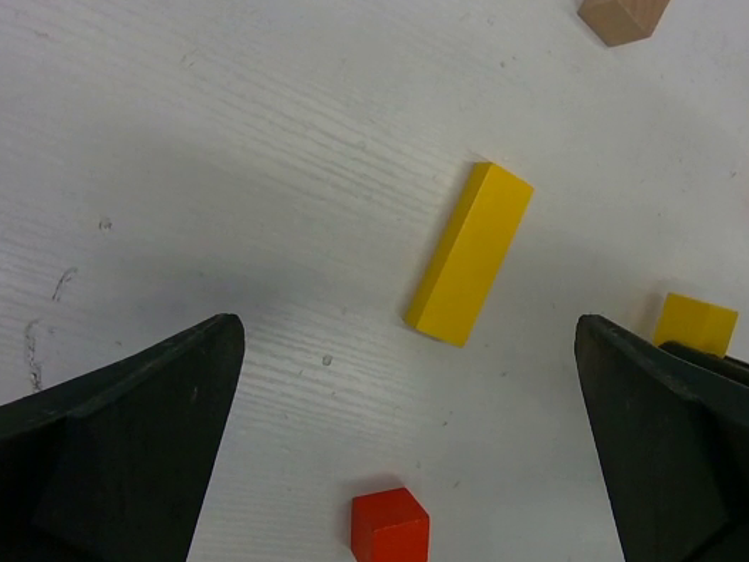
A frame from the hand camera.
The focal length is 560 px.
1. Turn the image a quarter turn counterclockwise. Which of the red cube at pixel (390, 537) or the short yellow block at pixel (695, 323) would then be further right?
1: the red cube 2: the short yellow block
1
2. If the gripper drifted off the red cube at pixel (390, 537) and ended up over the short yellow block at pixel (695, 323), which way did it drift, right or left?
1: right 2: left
1
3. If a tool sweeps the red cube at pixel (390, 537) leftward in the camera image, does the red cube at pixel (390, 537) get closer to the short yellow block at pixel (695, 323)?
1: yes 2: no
2
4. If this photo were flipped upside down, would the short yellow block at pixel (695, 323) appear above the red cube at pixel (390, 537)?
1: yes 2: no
2
